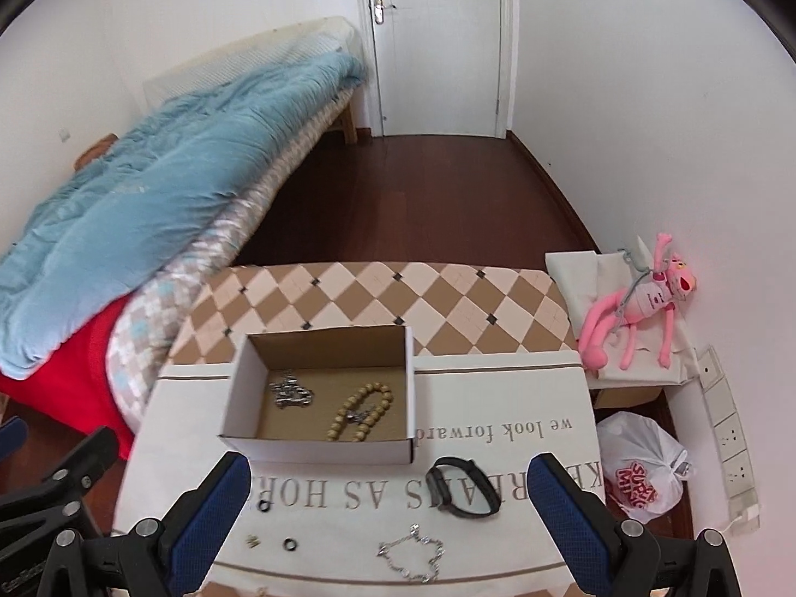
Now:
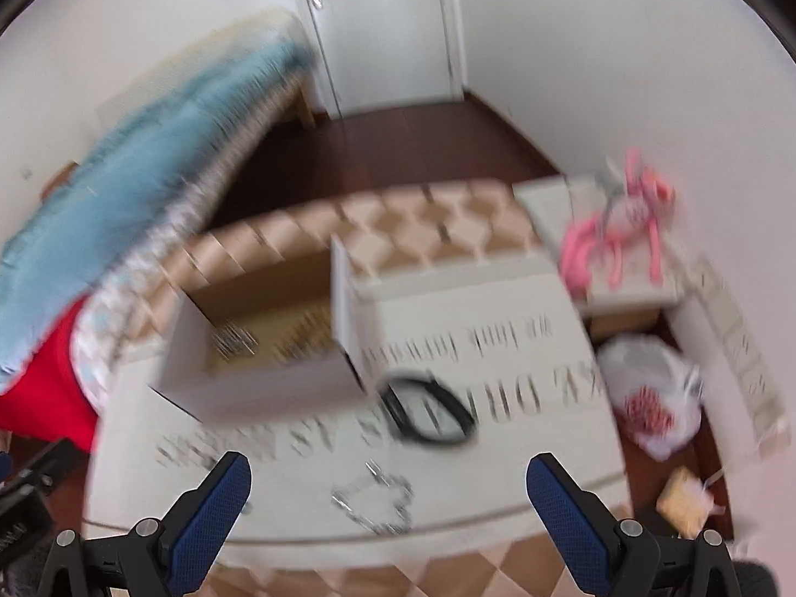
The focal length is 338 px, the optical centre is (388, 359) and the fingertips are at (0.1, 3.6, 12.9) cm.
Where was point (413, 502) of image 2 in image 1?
[442, 559]
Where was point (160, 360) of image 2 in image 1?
[216, 400]
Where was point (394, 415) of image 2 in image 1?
[438, 489]
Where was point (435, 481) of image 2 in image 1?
[462, 545]
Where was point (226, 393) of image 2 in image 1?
[289, 452]
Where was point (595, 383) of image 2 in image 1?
[596, 476]
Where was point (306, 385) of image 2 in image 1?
[367, 457]
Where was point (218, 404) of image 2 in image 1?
[280, 460]
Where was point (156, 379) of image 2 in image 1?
[220, 425]
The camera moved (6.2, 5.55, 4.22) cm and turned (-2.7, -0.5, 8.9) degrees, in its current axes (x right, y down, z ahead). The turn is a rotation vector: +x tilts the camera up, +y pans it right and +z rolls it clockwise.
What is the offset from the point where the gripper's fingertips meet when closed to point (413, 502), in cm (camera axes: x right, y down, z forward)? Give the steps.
In image 1: (442, 559)
Lens distortion: too large to triangulate
Depth by eye ≈ 23.8 cm
Right of the camera ≈ 1.9 cm
Down from the camera ≈ 10.8 cm
Offset = (right, down, depth) - fingertips = (1.9, 10.8, 23.8) - (0.1, 3.6, 12.9) = (1.8, 7.2, 10.9) cm
Between the fingers? no
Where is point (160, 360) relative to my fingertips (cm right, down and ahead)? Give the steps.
In image 1: (216, 400)
Lens distortion: too large to triangulate
Depth by eye ≈ 25.7 cm
Right of the camera ≈ -20.8 cm
Down from the camera ≈ 0.1 cm
Offset = (right, down, depth) - fingertips = (-20.8, 0.1, 25.7) - (0.1, 3.6, 12.9) = (-20.9, -3.5, 12.8) cm
Between the fingers? no
